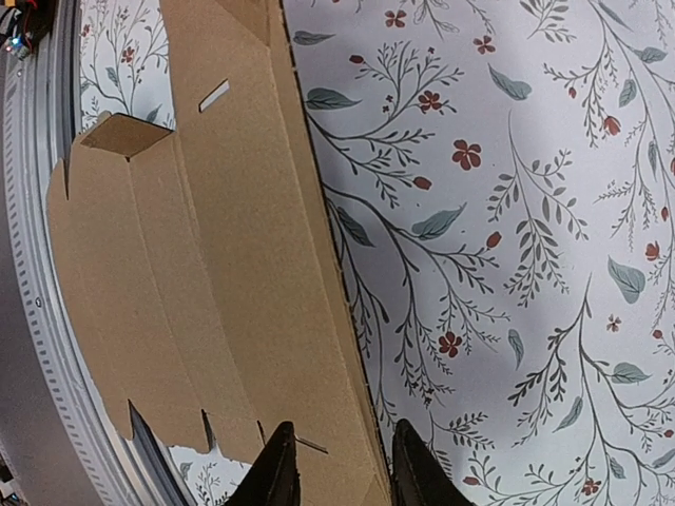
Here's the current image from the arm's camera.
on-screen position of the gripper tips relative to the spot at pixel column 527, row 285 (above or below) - Below
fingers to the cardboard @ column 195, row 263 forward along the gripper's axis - 0.106 m
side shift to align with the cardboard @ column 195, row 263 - Left: 0.080 m
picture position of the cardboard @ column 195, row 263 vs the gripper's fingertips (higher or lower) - Higher
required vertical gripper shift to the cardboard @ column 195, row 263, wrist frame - Up: 0.003 m
